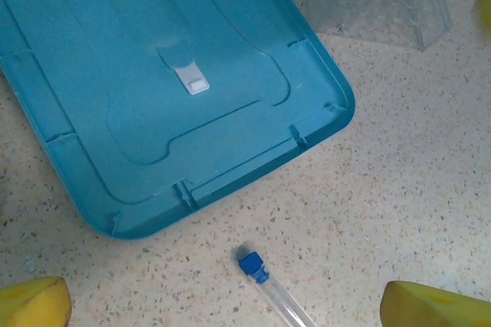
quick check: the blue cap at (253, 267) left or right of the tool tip I'd say right.
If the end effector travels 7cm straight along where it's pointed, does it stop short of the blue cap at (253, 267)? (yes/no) yes
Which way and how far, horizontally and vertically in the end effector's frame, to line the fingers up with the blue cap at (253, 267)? You'd move 2.0cm right and 8.5cm down.
